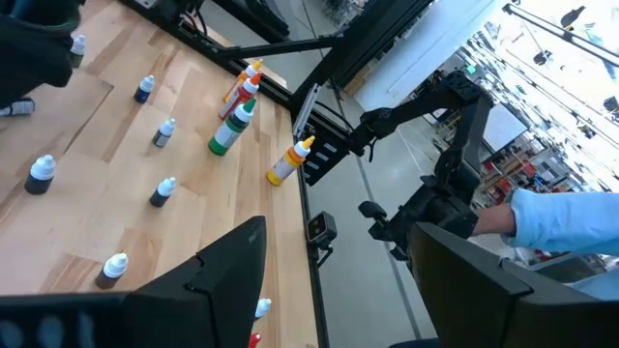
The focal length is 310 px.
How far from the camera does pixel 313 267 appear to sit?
1.565 ft

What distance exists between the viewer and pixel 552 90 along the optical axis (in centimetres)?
397.5

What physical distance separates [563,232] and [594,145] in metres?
4.433

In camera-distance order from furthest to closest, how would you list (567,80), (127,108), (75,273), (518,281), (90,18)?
1. (567,80)
2. (90,18)
3. (127,108)
4. (75,273)
5. (518,281)

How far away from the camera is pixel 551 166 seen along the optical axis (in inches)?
154.97

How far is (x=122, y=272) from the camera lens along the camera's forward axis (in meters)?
0.284

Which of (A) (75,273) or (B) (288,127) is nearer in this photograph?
(A) (75,273)

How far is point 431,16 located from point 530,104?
6.420 feet

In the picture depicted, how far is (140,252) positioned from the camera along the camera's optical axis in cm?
33.2

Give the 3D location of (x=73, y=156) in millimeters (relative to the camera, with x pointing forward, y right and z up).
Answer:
(354, -272, 24)

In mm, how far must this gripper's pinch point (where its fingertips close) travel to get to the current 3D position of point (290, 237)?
390

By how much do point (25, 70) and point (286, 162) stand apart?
0.347m

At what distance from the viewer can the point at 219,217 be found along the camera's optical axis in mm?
428

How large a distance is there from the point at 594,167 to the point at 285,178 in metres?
4.653

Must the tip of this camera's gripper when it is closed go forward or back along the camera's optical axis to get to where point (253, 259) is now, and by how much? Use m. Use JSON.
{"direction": "back", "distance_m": 0.024}

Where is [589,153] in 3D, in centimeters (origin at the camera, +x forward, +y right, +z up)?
(373.6, 334.7, 29.1)

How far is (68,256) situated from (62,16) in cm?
22.1

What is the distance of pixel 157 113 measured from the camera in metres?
0.484

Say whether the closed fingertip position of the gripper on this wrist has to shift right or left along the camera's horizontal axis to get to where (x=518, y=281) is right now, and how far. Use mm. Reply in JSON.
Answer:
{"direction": "right", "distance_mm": 33}

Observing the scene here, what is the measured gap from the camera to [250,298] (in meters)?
0.085

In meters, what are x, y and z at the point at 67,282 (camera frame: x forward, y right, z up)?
(0.274, -0.217, -0.093)

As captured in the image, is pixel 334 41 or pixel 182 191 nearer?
pixel 182 191

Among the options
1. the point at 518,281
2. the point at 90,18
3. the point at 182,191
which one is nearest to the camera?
the point at 518,281

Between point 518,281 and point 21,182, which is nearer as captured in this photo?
point 518,281

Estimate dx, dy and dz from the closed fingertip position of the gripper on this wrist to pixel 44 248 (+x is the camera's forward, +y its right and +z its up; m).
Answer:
(0.170, -0.251, -0.046)

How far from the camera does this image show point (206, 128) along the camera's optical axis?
534mm

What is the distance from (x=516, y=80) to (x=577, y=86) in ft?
2.174
